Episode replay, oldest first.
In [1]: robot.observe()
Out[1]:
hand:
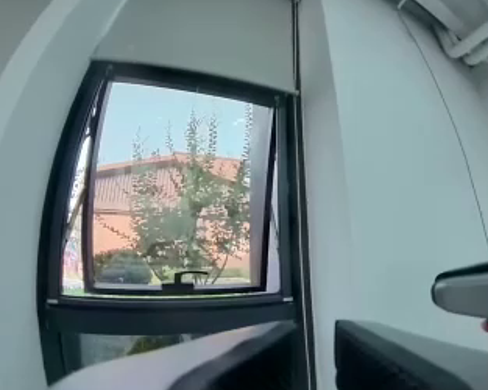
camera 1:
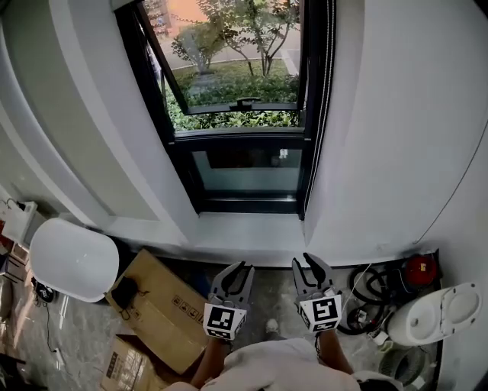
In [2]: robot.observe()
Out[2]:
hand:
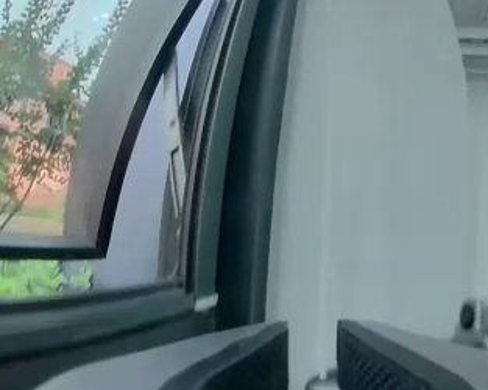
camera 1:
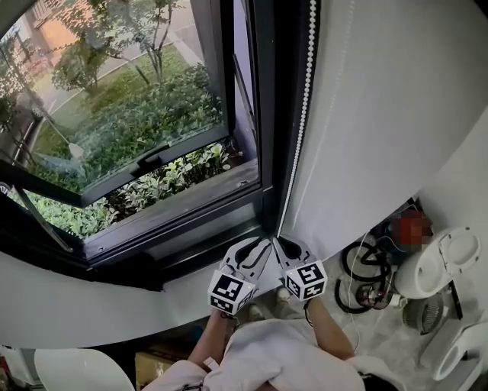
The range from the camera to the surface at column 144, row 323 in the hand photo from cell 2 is 18.7 cm.
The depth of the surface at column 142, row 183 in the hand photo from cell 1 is 85.9 cm.
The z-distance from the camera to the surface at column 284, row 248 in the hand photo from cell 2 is 27.3 cm.
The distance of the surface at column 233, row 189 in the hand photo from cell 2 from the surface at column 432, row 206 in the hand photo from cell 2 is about 22.0 cm.
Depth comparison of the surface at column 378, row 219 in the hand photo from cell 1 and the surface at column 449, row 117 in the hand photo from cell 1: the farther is the surface at column 449, row 117 in the hand photo from cell 1.
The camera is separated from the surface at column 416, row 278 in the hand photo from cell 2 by 18.2 cm.
